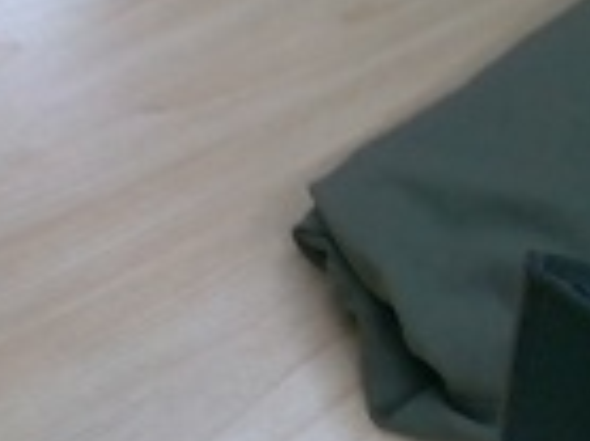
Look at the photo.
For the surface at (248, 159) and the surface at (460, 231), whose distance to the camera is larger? The surface at (248, 159), by depth.
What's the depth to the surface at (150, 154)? That's 28.1 cm.
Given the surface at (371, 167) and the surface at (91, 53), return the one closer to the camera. The surface at (371, 167) is closest.
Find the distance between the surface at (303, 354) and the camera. Roughly 24.5 cm.
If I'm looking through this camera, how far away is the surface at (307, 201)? It's roughly 28.2 cm from the lens.
